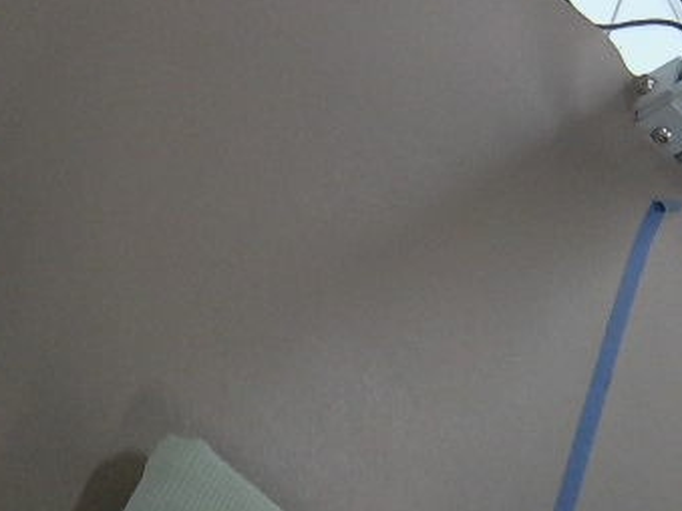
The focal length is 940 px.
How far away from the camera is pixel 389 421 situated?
33.3 centimetres

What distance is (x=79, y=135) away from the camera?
30.3cm

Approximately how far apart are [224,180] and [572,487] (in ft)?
0.608

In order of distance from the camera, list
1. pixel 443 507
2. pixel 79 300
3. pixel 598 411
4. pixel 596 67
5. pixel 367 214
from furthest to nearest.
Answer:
1. pixel 596 67
2. pixel 598 411
3. pixel 367 214
4. pixel 443 507
5. pixel 79 300

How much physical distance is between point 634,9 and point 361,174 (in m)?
0.429

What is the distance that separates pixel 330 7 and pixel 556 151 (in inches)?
4.92

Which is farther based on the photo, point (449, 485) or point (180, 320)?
point (449, 485)

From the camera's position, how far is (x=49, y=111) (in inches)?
11.80

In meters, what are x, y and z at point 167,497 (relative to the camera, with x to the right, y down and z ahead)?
(-0.052, 0.073, 0.275)

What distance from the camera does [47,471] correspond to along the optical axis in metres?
0.258

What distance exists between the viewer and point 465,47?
422 mm

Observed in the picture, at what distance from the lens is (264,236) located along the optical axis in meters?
0.329

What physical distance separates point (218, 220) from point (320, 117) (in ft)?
0.221

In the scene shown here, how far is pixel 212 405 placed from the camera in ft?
0.968

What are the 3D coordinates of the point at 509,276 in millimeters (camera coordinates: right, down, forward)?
(70, 9, 392)

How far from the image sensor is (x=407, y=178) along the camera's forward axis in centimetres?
37.7

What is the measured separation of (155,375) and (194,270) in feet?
0.128

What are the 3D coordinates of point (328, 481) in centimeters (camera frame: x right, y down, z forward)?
(-0.4, 7.6, 31.0)

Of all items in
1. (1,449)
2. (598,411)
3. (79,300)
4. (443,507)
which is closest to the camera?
(1,449)

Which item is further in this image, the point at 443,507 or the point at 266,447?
the point at 443,507

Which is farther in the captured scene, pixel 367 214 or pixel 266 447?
pixel 367 214

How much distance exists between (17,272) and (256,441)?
0.298ft

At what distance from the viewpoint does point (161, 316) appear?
0.295 m
